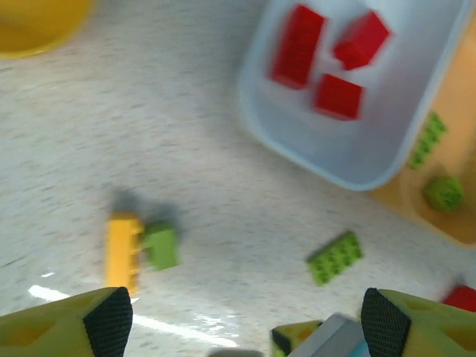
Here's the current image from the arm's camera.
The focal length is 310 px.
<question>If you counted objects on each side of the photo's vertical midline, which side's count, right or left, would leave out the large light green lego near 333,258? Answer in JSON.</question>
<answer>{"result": "left"}</answer>
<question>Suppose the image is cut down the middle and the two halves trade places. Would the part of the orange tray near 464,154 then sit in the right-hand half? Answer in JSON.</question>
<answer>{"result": "no"}</answer>
